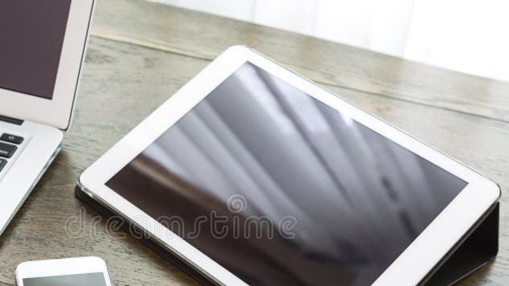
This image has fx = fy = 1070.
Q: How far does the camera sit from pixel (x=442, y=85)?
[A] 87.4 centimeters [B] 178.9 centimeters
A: [A]
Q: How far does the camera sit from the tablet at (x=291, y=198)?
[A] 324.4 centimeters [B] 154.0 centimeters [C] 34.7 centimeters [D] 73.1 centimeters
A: [D]
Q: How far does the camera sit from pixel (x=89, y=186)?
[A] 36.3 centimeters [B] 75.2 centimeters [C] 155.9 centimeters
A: [B]
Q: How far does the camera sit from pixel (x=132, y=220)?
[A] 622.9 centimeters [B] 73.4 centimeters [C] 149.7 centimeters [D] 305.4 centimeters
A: [B]
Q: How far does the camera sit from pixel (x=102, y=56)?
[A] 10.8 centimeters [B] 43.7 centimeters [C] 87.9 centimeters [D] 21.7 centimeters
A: [C]
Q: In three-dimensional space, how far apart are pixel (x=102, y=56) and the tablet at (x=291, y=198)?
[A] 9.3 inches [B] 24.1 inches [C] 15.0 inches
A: [A]
